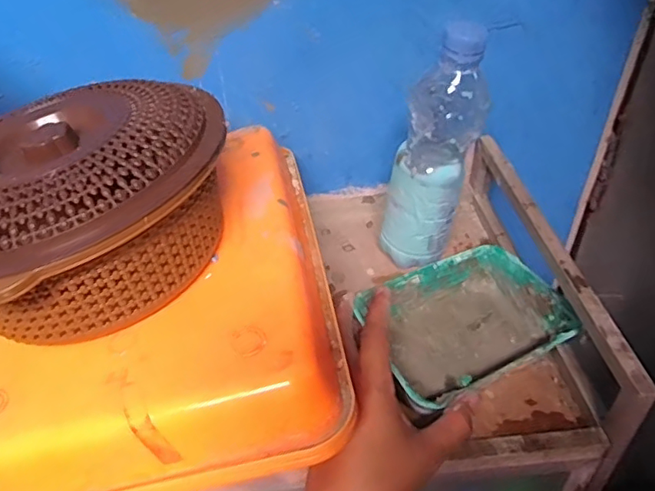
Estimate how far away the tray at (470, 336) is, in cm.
47.7
